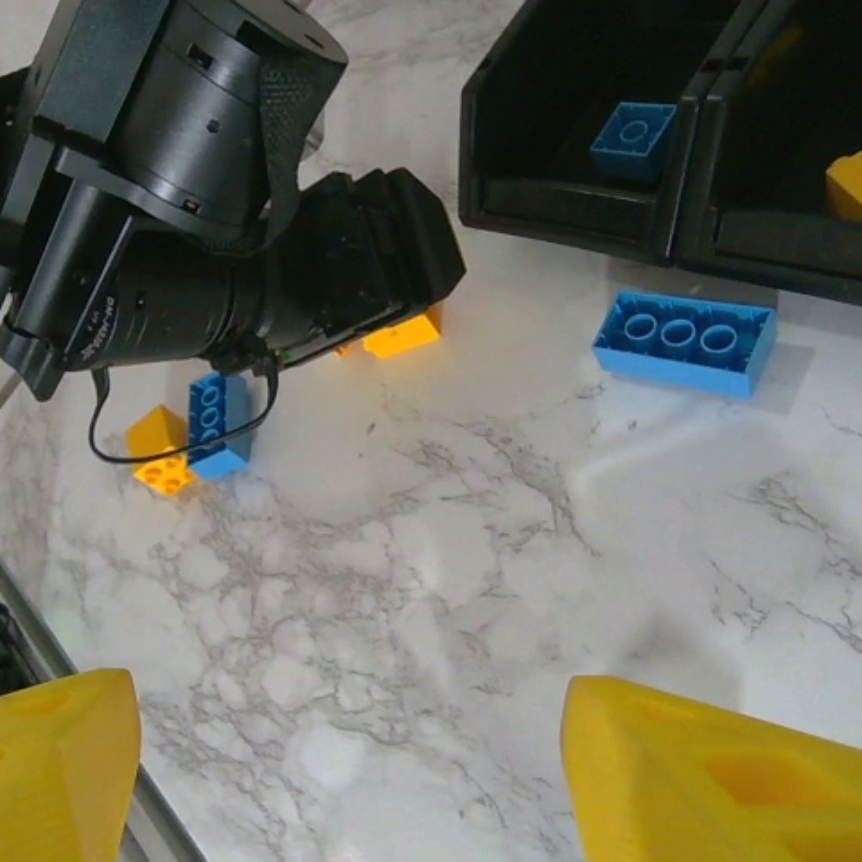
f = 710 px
Prompt: How far does the hand have to reach forward to get level with the long blue lego at (221, 399) in inches? Number only.
Response: 12.9

Prompt: Do we move right or left to line up with the long blue lego at (221, 399)?
Response: left

